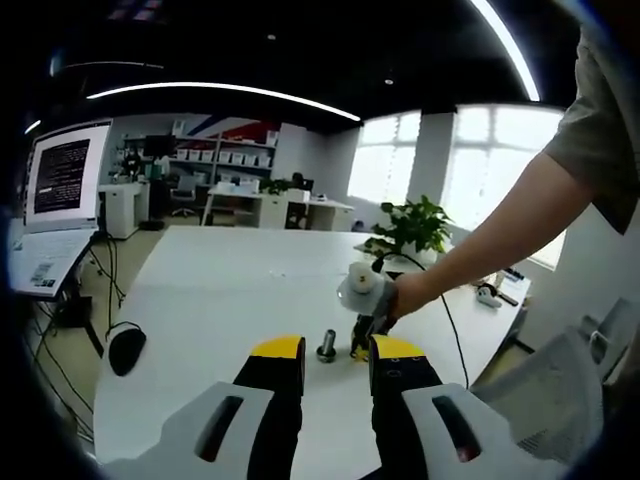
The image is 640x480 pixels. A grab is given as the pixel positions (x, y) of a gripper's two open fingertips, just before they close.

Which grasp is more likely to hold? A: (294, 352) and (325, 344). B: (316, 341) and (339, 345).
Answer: B

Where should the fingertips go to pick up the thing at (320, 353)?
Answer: [[315, 350], [342, 340]]

